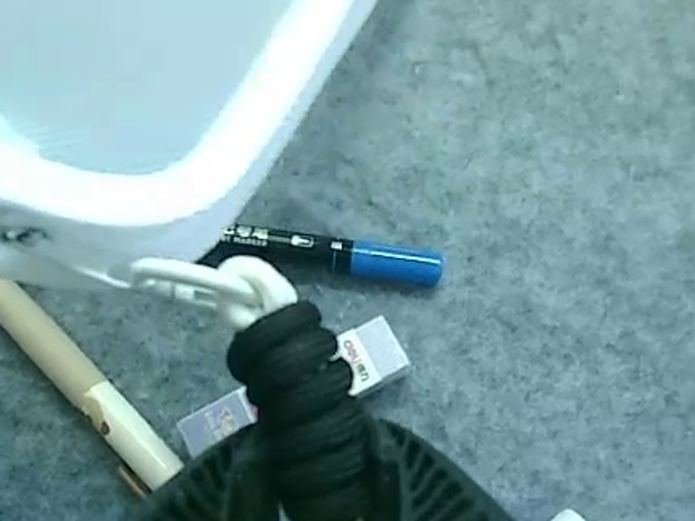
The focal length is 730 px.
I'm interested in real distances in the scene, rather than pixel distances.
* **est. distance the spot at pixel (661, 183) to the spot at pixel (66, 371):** 175 millimeters
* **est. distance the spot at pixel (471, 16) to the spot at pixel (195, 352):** 135 millimeters
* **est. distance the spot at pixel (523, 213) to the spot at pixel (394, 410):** 69 millimeters
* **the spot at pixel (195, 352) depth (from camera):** 201 millimeters
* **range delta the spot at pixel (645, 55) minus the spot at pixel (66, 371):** 36 millimeters
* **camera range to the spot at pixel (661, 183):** 214 millimeters
